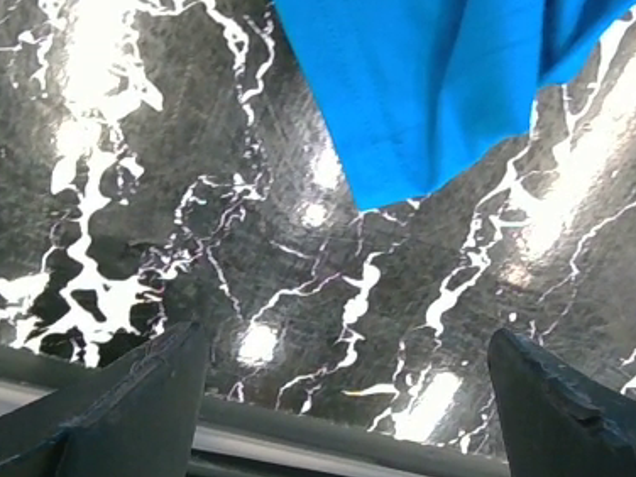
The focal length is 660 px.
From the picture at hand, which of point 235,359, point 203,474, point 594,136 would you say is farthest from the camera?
point 203,474

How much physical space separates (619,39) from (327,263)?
0.410 feet

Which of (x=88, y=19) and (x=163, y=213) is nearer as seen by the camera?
(x=88, y=19)

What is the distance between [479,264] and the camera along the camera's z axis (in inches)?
9.86

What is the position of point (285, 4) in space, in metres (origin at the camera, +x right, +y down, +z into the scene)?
(-0.009, -0.068, 0.196)

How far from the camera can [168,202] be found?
0.762ft

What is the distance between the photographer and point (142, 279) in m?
0.25

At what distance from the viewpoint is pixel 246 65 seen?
207mm

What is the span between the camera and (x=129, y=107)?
0.701 feet

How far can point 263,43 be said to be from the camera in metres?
0.20

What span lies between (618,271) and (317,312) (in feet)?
0.40

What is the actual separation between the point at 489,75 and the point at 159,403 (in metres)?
0.12

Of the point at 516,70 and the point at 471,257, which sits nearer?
the point at 516,70

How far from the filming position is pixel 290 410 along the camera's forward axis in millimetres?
289

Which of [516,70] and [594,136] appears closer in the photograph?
[516,70]

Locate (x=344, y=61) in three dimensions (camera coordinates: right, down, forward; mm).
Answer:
(8, -54, 205)

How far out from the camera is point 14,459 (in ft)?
0.24

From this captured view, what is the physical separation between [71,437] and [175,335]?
0.05m

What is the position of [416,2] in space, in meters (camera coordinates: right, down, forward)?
(0.029, -0.070, 0.196)

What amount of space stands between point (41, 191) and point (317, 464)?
0.18 m

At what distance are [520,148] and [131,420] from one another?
6.62 inches

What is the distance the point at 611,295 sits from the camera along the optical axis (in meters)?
0.26

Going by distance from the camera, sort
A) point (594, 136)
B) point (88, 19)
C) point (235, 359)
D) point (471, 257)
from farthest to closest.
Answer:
point (235, 359)
point (471, 257)
point (594, 136)
point (88, 19)
